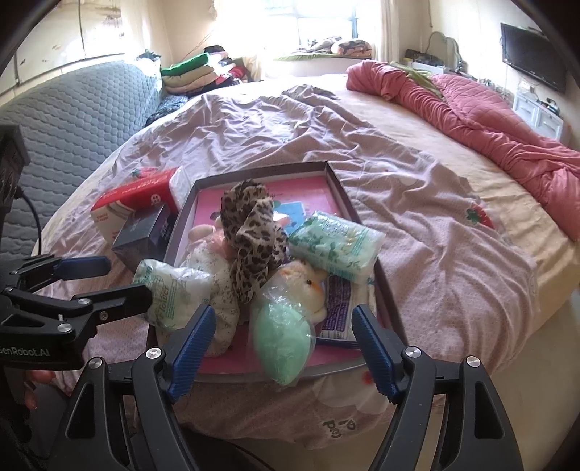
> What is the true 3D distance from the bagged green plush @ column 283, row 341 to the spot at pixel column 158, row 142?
~73.6 centimeters.
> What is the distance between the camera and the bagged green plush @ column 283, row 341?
~13.4 centimeters.
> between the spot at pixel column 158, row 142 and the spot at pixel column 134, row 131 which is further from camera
The spot at pixel column 134, row 131.
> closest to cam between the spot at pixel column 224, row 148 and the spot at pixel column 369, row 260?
The spot at pixel column 369, row 260.
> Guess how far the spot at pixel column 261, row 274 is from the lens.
~15.4 centimeters.
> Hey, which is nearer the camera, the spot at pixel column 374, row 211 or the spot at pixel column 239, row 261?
The spot at pixel column 239, row 261.
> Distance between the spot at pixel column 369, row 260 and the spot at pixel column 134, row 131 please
~141.7 centimeters.
